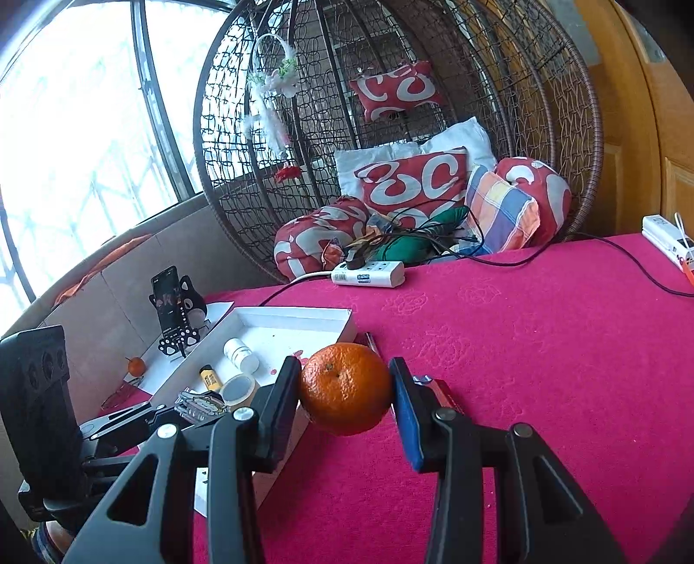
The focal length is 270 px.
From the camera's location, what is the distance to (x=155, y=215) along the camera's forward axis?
2.017 ft

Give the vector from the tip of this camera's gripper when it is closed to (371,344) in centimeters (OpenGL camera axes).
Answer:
(3.3, -2.7, -19.9)

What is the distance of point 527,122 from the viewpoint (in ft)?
1.682

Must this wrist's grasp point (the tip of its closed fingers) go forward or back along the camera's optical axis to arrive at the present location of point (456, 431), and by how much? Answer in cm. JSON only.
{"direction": "back", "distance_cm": 6.2}

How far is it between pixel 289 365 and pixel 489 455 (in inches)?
3.31

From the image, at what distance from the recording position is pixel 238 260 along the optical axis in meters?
0.857

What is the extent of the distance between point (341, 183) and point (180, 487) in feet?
3.162

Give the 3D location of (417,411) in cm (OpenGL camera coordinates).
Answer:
(2.4, -3.9, -7.9)

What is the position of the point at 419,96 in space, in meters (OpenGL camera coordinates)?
(0.256, 0.675, -0.711)

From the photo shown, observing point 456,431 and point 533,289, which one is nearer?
point 456,431

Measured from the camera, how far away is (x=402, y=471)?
186 millimetres

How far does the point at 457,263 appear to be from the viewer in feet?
1.399

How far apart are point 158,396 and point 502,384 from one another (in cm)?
46.0

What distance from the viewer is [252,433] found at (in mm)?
71

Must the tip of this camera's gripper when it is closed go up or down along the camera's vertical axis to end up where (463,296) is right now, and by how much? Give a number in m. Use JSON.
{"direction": "up", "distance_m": 0.032}

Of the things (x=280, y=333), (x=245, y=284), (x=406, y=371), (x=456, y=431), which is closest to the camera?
(x=456, y=431)

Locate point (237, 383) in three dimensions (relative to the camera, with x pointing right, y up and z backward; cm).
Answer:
(-12.6, -10.6, -28.3)

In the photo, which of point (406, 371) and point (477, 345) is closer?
point (406, 371)

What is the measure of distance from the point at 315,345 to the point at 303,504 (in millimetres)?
222

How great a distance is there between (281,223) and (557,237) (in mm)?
699

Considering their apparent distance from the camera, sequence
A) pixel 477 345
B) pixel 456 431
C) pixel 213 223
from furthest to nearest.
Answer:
1. pixel 213 223
2. pixel 477 345
3. pixel 456 431

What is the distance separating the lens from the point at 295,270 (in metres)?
0.573

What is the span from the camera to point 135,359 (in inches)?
17.26

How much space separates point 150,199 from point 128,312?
0.483 meters

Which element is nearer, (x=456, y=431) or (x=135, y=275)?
(x=456, y=431)

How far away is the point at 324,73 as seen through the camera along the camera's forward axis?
73.3 centimetres

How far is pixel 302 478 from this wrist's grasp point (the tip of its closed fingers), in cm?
16.3
